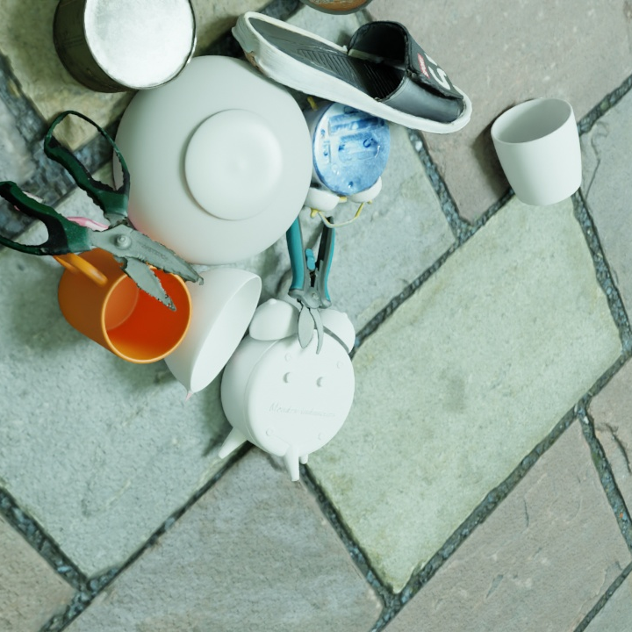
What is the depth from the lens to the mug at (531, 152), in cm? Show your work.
Opposite edges: (537, 98), (537, 206)
Physical size parallel to the image plane ≈ 11.7 cm
Size in the image = 206 - 98 = 108 px
Focal length ≈ 810 px
Distance = focal length × physical size / size in the image = 810 × 11.7 / 108 = 87.8 cm
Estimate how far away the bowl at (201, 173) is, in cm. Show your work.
Opposite edges: (213, 56), (213, 266)
Physical size parallel to the image plane ≈ 17.4 cm
Size in the image = 266 - 56 = 210 px
Distance = focal length × physical size / size in the image = 810 × 17.4 / 210 = 67.1 cm
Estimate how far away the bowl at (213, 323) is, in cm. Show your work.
Opposite edges: (227, 267), (187, 396)
Physical size parallel to the image plane ≈ 11.8 cm
Size in the image = √((227 - 187)² + (396 - 267)²) = 135 px
Distance = focal length × physical size / size in the image = 810 × 11.8 / 135 = 70.8 cm
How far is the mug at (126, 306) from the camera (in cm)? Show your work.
Opposite edges: (57, 286), (187, 330)
Physical size parallel to the image plane ≈ 10.9 cm
Size in the image = √((187 - 57)² + (330 - 286)²) = 137 px
Distance = focal length × physical size / size in the image = 810 × 10.9 / 137 = 64.4 cm
